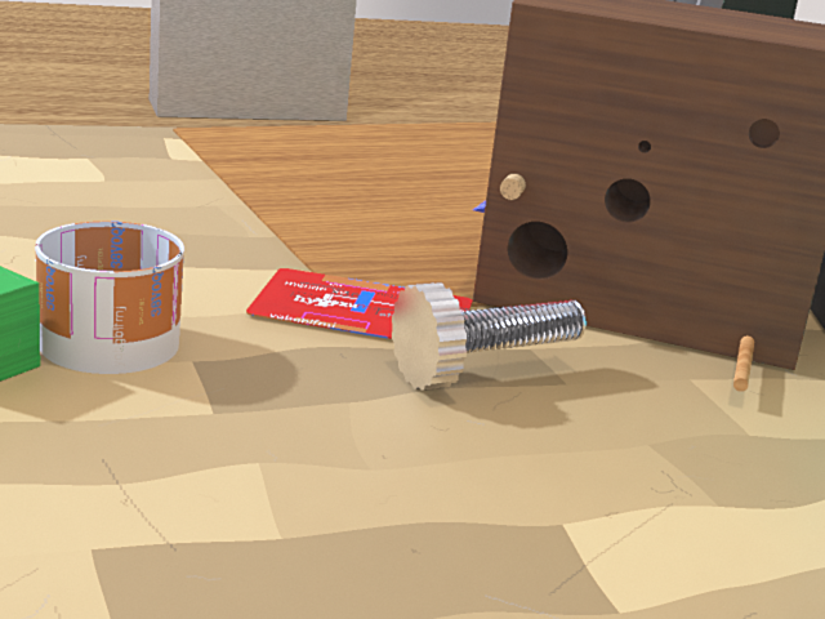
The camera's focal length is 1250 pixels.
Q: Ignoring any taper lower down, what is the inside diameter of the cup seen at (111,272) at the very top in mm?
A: 50
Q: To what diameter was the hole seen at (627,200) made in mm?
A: 18
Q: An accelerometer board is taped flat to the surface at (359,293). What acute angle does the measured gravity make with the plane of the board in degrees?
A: 90
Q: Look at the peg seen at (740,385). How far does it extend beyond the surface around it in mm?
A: 44
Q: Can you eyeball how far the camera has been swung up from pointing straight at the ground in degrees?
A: 67
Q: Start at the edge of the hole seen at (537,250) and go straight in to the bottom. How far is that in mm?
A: 40
